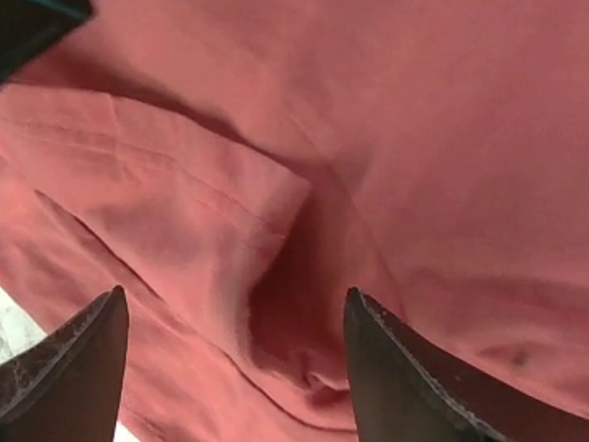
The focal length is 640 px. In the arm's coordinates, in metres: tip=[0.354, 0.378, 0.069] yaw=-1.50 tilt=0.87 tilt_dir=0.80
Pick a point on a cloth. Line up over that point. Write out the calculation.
Cloth: at (444, 67)
Spot straight below the gripper: (342, 253)
Offset right in the image ≈ 0.027 m
Offset up in the image ≈ 0.053 m
Image right, in the arm's axes = (cos(yaw), sin(yaw)) = (cos(-1.50), sin(-1.50)) = (0.071, -0.997)
Image up, in the arm's axes = (-sin(yaw), cos(yaw)) = (0.997, 0.071)
Move = offset right × image right + offset up × image up = 0.027 × (0.071, -0.997) + 0.053 × (0.997, 0.071) = (0.055, -0.023) m
New position = tip + move = (0.354, 0.378) + (0.055, -0.023) = (0.409, 0.355) m
Distance to move = √(0.055² + (-0.023)²) = 0.060 m
Lined up before the move (within 0.02 m)? 0.060 ≥ 0.02, so no
